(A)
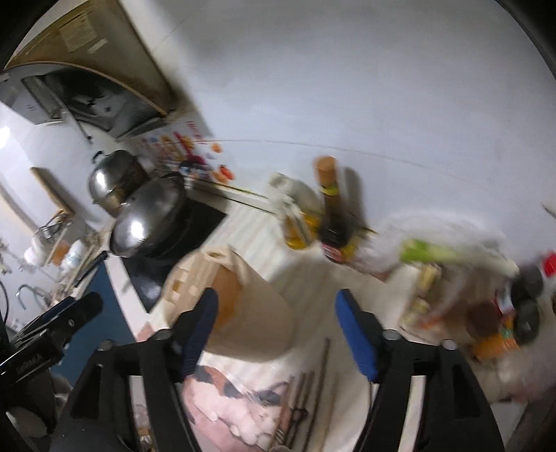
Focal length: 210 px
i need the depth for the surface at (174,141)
Roughly 63.4 centimetres from the viewpoint.
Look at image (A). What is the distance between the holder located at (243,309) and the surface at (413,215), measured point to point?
My estimate is 29.8 centimetres.
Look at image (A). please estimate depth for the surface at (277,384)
I'd say 33.8 centimetres.
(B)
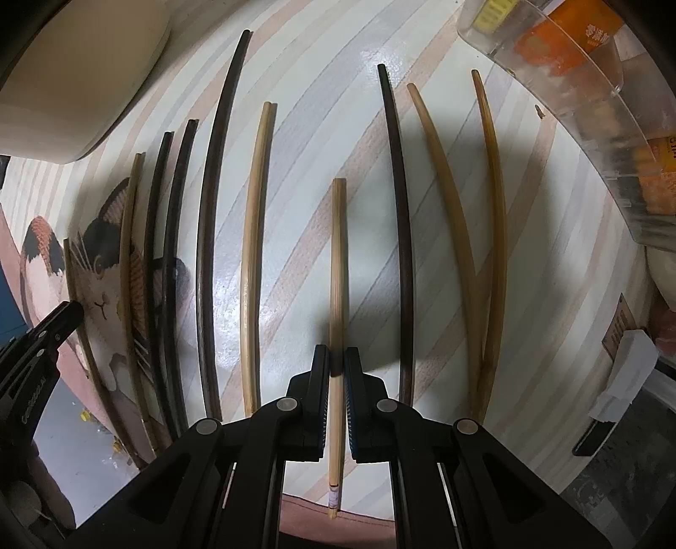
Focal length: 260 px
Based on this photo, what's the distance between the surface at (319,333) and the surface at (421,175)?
Just about 9.1 centimetres.
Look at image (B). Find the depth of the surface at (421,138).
Its depth is about 10.7 centimetres.
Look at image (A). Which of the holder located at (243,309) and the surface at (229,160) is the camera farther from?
The surface at (229,160) is the more distant one.
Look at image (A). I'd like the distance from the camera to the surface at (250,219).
I'd estimate 62.4 centimetres.
